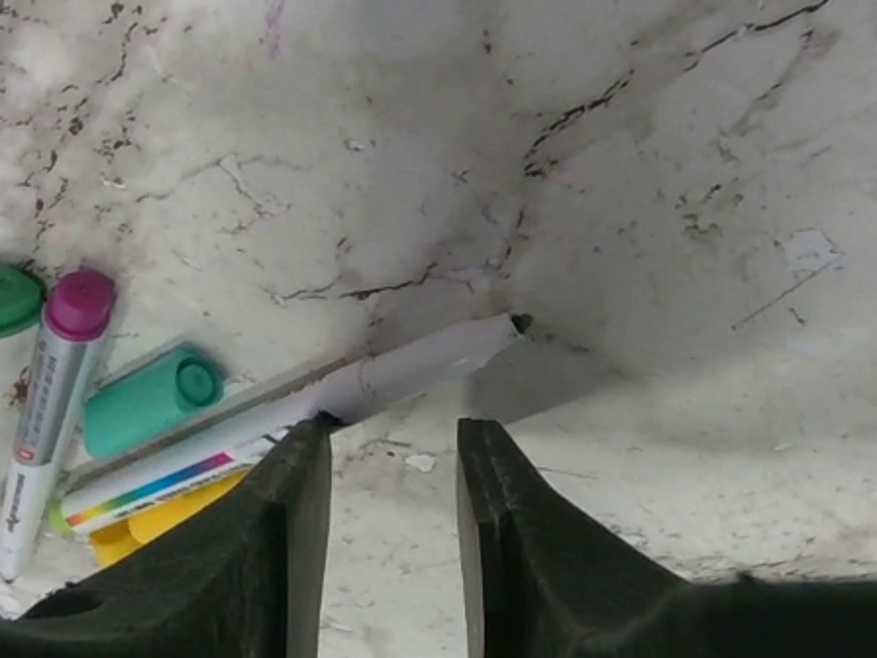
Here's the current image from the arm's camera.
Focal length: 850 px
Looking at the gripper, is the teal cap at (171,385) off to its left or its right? left
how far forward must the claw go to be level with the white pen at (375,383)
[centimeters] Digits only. 0.6
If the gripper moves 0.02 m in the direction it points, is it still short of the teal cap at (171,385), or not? no
